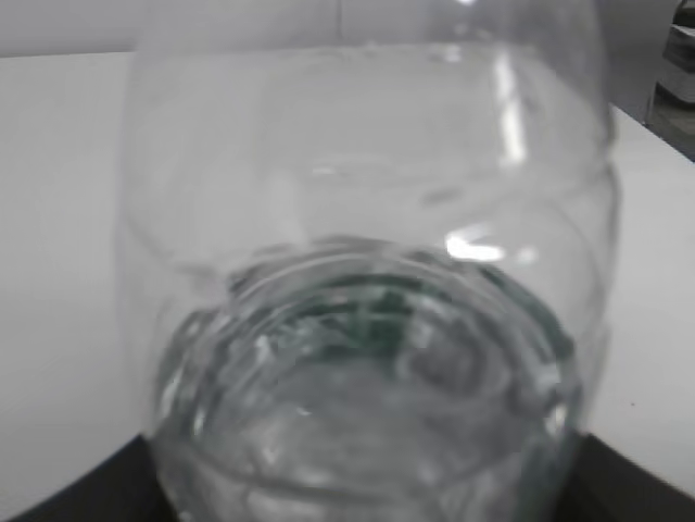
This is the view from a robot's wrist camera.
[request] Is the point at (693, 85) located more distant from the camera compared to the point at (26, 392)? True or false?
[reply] True.
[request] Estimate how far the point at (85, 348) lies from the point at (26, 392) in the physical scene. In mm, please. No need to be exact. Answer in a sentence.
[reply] It comes to 24 millimetres.
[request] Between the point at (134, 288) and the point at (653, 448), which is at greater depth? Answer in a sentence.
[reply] That's the point at (134, 288).
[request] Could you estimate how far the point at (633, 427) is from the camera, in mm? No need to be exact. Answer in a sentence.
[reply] The point at (633, 427) sits about 171 millimetres away.
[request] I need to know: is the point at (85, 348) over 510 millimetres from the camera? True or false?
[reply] False.
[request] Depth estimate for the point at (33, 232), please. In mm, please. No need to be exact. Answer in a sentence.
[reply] It's 272 millimetres away.
